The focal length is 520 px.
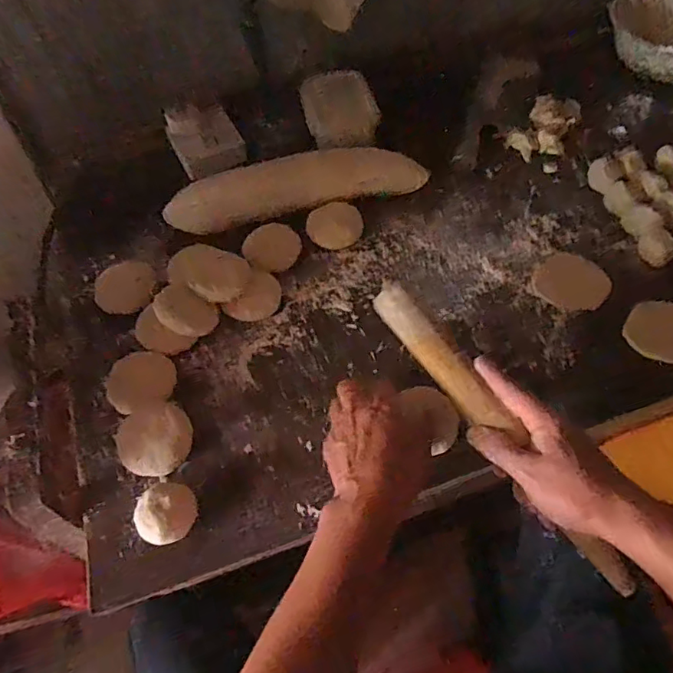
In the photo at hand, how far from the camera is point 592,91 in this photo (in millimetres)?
787

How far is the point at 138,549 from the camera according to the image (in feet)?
1.503

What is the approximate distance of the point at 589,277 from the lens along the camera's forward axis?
1.983ft

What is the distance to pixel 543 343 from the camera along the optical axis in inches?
21.91

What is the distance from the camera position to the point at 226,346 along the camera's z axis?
1.835 ft

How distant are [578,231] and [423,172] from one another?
0.677 feet

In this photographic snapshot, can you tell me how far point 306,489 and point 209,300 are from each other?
229 millimetres

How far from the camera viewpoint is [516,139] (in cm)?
73.0

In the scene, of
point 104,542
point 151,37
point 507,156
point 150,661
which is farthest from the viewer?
point 507,156

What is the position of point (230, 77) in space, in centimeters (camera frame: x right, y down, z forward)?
(-14.1, -34.6, 69.4)

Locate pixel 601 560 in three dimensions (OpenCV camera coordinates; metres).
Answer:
(0.198, 0.167, 0.389)

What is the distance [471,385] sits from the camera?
1.452 ft

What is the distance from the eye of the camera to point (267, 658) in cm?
31.6

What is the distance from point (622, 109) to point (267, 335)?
640 mm

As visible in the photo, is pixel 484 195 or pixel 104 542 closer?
pixel 104 542

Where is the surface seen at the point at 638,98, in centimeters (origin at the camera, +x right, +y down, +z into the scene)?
(45.6, -36.0, 78.7)

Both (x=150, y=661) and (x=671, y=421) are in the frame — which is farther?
(x=671, y=421)

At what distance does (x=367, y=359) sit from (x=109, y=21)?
0.510 m

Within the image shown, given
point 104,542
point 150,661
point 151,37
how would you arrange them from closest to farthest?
point 104,542 → point 150,661 → point 151,37

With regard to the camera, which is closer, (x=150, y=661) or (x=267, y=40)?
(x=150, y=661)

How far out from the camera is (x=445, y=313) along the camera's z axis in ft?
1.904

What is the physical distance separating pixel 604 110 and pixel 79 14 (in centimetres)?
71.8

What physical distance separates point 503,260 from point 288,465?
349 millimetres
